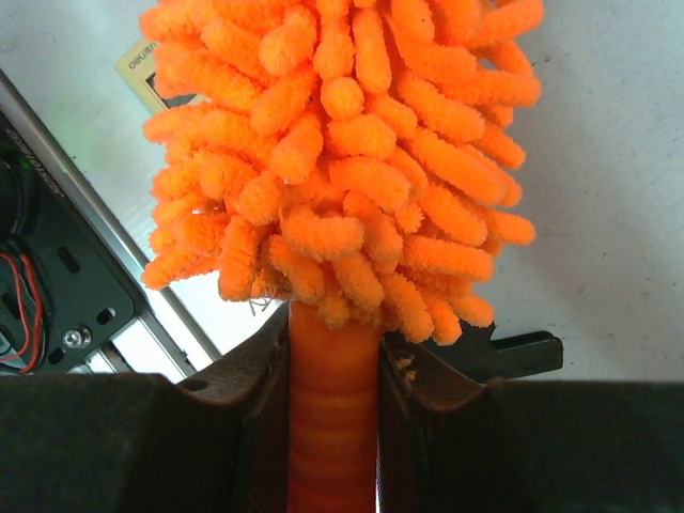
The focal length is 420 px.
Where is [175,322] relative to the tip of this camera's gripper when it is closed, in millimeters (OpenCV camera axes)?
(-87, 16, 78)

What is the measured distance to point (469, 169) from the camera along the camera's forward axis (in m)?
0.091

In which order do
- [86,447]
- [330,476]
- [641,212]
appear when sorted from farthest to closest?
[641,212] > [330,476] > [86,447]

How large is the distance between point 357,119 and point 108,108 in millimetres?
193

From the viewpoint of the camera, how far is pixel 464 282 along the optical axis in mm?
106

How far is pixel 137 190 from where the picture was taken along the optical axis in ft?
0.737

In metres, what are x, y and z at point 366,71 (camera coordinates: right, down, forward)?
(0.005, -0.039, 0.085)

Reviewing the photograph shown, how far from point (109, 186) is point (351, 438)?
193 mm

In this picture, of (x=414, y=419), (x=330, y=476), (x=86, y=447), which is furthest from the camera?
(x=330, y=476)

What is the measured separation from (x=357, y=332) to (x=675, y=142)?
0.665 ft

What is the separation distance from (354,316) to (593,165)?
0.567 feet

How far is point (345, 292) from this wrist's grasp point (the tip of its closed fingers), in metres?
0.055

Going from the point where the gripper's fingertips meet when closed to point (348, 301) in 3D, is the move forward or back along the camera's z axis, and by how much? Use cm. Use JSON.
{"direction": "back", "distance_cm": 5.0}

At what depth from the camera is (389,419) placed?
84 mm

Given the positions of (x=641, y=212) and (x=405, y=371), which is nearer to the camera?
(x=405, y=371)

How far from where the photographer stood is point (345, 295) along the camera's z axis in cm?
9.9

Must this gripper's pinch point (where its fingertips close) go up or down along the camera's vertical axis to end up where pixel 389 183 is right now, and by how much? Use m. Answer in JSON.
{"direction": "up", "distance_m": 0.033}

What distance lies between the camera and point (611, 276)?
211 millimetres

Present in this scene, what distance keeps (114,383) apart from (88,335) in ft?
0.728

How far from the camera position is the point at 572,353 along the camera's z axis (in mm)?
215

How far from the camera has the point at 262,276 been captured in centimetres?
9.7

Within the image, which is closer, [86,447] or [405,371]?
[86,447]

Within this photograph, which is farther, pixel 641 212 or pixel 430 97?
pixel 641 212

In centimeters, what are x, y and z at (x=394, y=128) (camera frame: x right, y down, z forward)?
(1.2, -2.8, 9.1)

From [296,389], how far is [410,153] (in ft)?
0.216

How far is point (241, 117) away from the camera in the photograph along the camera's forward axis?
0.088 m

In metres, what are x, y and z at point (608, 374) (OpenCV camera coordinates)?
(0.137, 0.058, 0.214)
